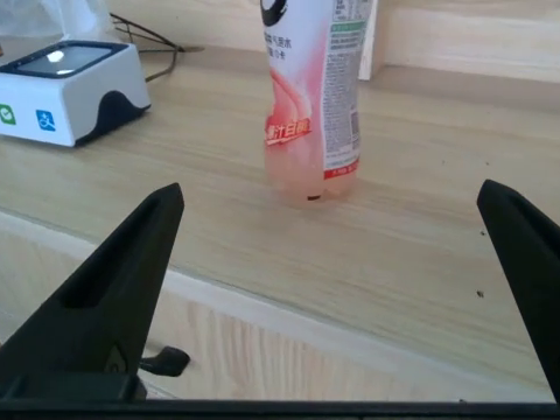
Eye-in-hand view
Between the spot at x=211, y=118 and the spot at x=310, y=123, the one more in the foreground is the spot at x=310, y=123.
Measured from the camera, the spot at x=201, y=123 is 40 centimetres away.
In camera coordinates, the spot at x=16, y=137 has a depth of 39 centimetres.
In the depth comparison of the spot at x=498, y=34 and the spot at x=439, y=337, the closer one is the spot at x=439, y=337.
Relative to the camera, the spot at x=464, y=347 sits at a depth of 17 centimetres.
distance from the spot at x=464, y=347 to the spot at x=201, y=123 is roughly 32 centimetres
